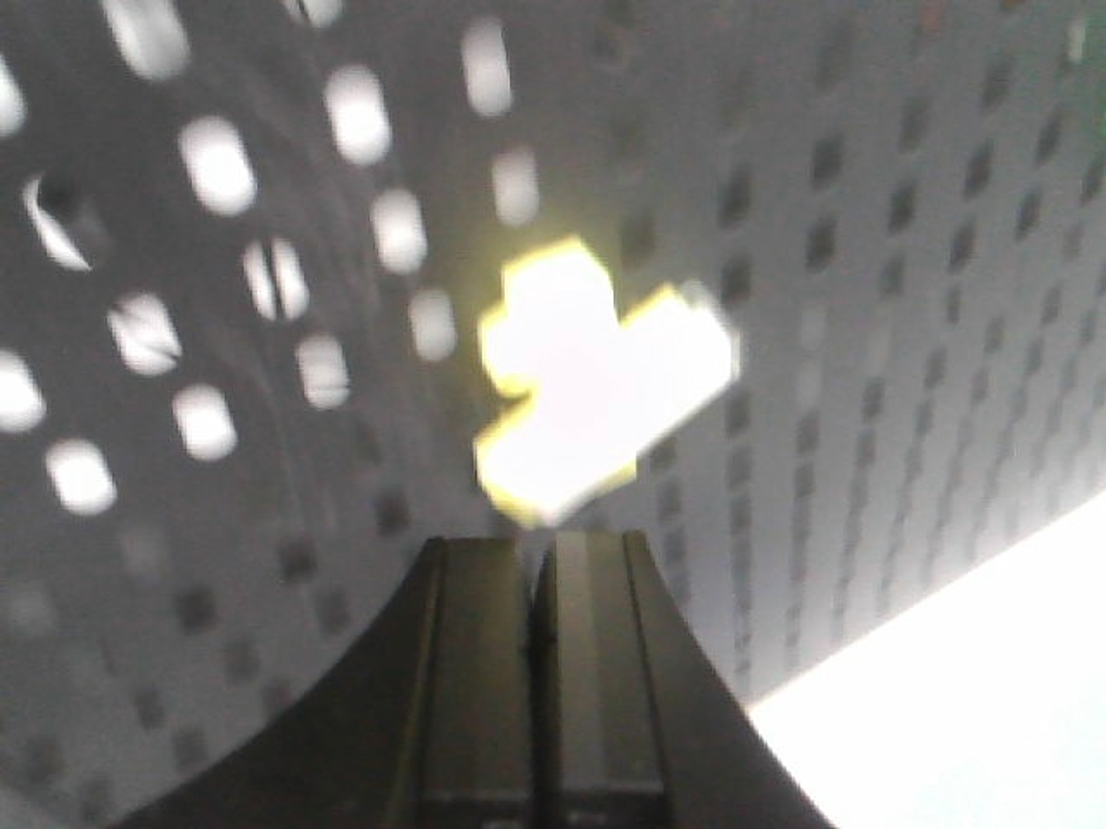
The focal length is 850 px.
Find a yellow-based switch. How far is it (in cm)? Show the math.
Position in the image: (588, 373)
Opposite edges: (475, 456), (656, 290)
Apparent size = √((656 - 475)² + (456 - 290)²) = 246 px
Actual size ≈ 4.2 cm
Depth = focal length × actual size / apparent size = 850 × 4.2 / 246 = 14.5 cm
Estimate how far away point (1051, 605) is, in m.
0.28
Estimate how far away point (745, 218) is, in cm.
14.3
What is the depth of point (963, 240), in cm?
17.0
